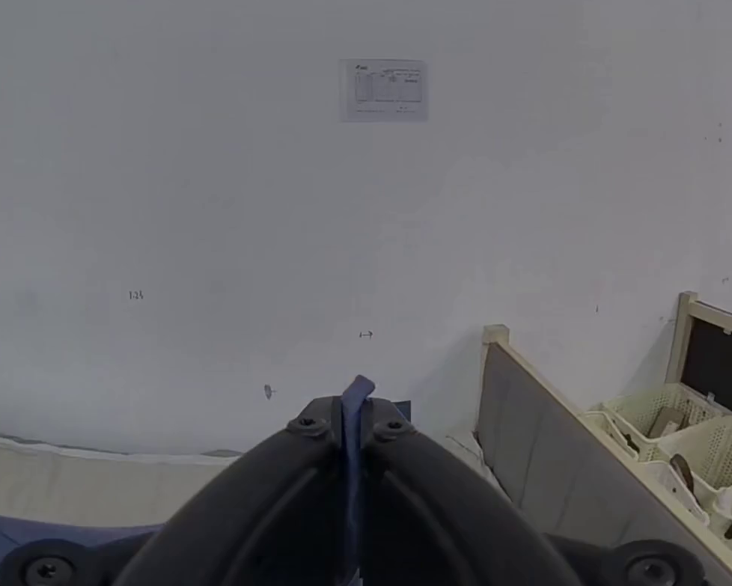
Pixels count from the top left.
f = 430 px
If I'm looking through this camera, how far away is the point at (52, 425)? Answer in a sentence. Its depth is about 1.077 meters.
If I'm looking through this camera, how far away is the point at (354, 410)? Answer in a sentence. Its depth is about 0.114 meters.
If I'm looking through this camera, how far away is the point at (55, 444)? Answer in a sentence. Its depth is about 1.094 meters.
If I'm looking through this camera, how far away is the point at (458, 44)? Answer in a sentence. Its depth is about 0.971 meters.
If I'm looking through this camera, how far away is the point at (317, 64)? Answer in a sentence. Its depth is about 0.936 meters.
If I'm looking through this camera, how far away is the point at (270, 382)? Answer in a sentence. Its depth is about 1.136 meters.
